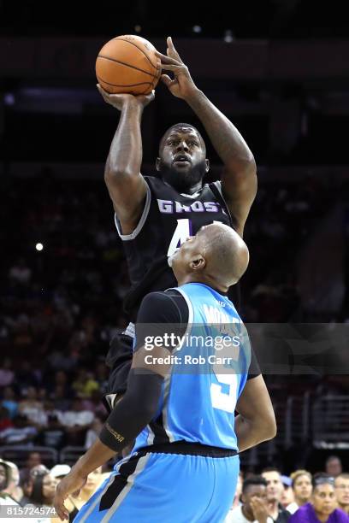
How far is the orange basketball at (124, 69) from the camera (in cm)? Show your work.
Endpoints: (95, 65), (160, 65)
True size ≈ 30.9 cm
Apparent size = 160 - 95 = 65 px
Focal length ≈ 1450 px
Distance = focal length * true size / apparent size = 1450 * 30.9 / 65 = 689.3 cm
